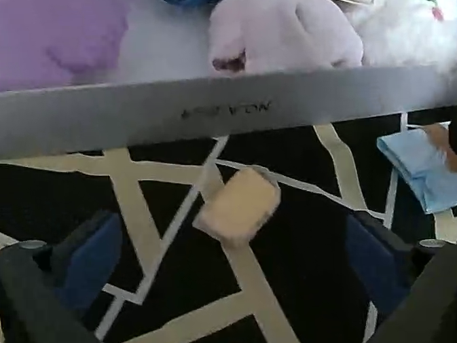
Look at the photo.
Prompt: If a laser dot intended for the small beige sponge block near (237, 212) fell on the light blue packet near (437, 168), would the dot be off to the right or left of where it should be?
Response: Right

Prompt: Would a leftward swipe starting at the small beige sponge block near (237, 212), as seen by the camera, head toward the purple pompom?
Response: Yes

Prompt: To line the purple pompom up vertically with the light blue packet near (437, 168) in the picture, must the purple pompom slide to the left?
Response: No

